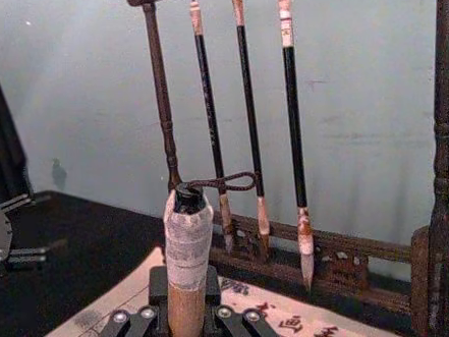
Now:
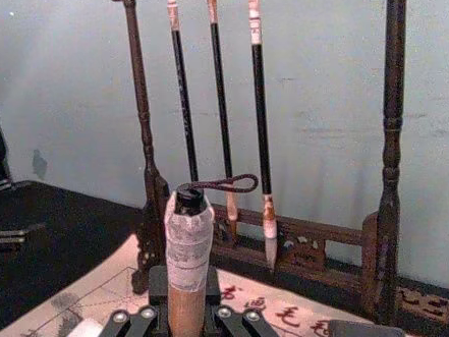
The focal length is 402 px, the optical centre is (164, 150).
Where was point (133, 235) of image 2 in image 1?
[158, 249]
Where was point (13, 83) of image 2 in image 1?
[31, 94]
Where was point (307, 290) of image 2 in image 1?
[349, 310]
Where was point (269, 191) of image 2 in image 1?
[304, 204]
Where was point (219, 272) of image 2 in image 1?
[249, 287]
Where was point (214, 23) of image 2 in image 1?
[240, 26]
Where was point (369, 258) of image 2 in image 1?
[419, 276]
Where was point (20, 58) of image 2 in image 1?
[38, 68]
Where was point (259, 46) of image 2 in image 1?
[290, 48]
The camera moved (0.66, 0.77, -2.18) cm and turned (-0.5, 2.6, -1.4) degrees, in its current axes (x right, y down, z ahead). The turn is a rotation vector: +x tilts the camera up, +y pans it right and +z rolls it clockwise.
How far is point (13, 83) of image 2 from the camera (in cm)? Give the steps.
In image 1: (31, 94)
Lens distortion: small
Corrected for the turn = (31, 94) rotated by (0.5, -2.6, 1.4) degrees = (12, 86)
Shift in y = 86 − 83 = 3 px, too small to triangulate
Estimated depth ≈ 88.3 cm
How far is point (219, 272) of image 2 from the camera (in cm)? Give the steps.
In image 1: (249, 287)
Lens distortion: small
Corrected for the turn = (249, 287) rotated by (0.5, -2.6, 1.4) degrees = (227, 284)
Shift in y = 284 − 272 = 12 px
Pixels from centre = 284 − 150 = 134 px
Depth = (focal length × move down − pixels from centre × move ahead) / shift = (402 × 0.77 − 134 × (-2.18)) / 12 = (309.54 − (-292.12)) / 12 = 601.66 / 12 = 50.1 cm
